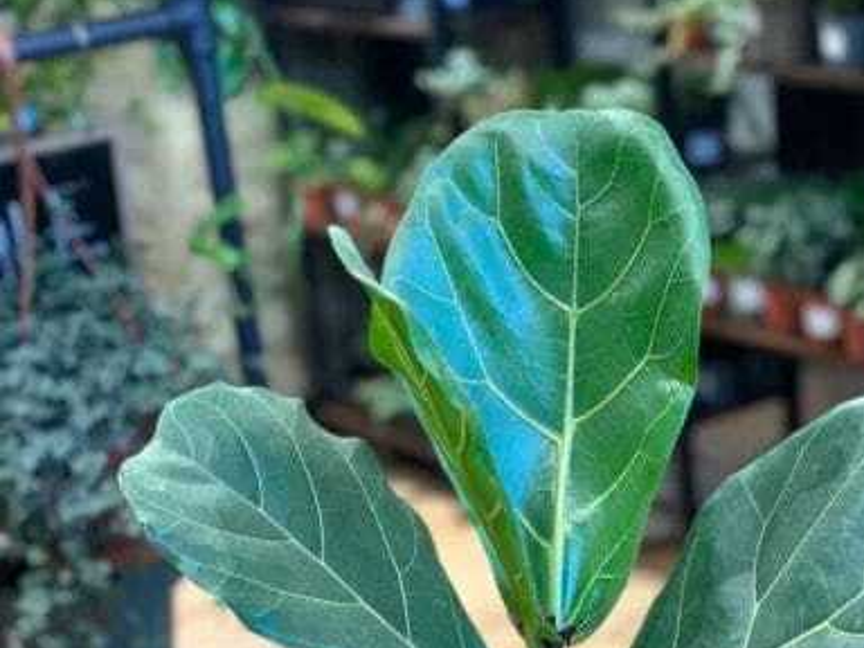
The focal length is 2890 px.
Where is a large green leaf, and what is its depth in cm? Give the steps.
Pixel: (563, 331)
Edge pixels: (541, 115), (586, 633)
Size in the image = √((586 - 541)² + (633 - 115)²) = 520 px
Actual size ≈ 25.8 cm
Depth = focal length × actual size / size in the image = 2890 × 25.8 / 520 = 143.4 cm
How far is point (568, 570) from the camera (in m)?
1.464
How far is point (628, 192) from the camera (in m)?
1.410
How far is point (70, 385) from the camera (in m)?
2.506
